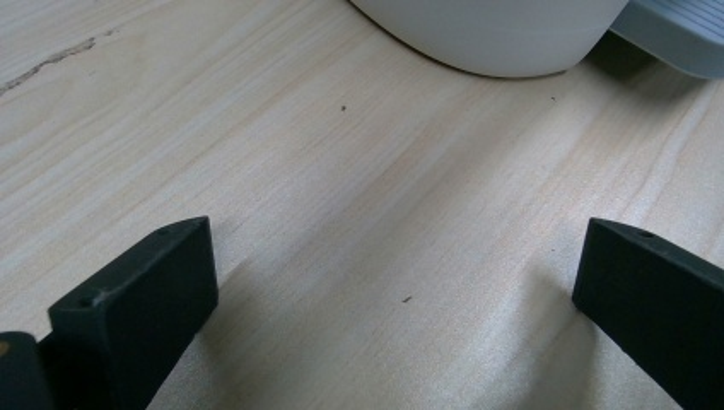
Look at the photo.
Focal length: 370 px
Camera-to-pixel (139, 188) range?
0.112 m
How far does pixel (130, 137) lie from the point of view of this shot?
0.121 m
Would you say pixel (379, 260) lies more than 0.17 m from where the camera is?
no
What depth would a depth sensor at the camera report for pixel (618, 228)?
0.076 m
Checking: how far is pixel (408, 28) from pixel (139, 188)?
0.102 m
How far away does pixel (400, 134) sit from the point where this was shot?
0.121 m
